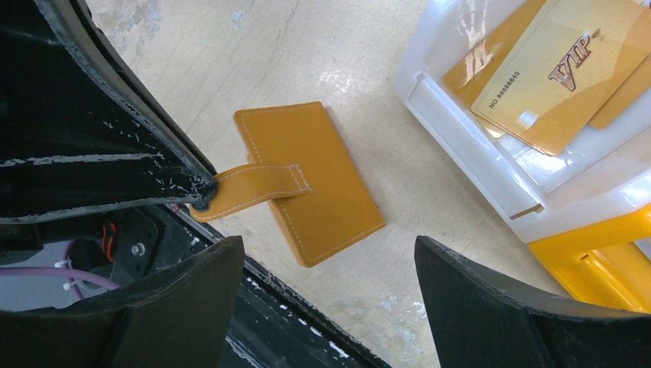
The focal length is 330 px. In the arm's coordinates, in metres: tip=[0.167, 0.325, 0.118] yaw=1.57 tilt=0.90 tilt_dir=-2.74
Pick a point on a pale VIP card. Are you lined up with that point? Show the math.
Pale VIP card: at (582, 49)
Spot straight below the gripper: (392, 224)
Gap right in the picture: about 0.112 m
Gap up in the picture: about 0.104 m
Picture right, in the arm's axes = (cos(yaw), sin(yaw)) = (cos(1.57), sin(1.57)) = (0.001, 1.000)
Picture up, in the arm's axes = (-sin(yaw), cos(yaw)) = (-1.000, 0.001)
Move = gap right * picture right + gap up * picture up = 0.112 * (0.001, 1.000) + 0.104 * (-1.000, 0.001) = (-0.104, 0.112) m
New position = tip + move = (0.167, 0.325) + (-0.104, 0.112) = (0.063, 0.437) m
Length of the move = sqrt((-0.104)^2 + 0.112^2) = 0.153 m
Lined up (within 0.02 m)? 0.153 >= 0.02, so no
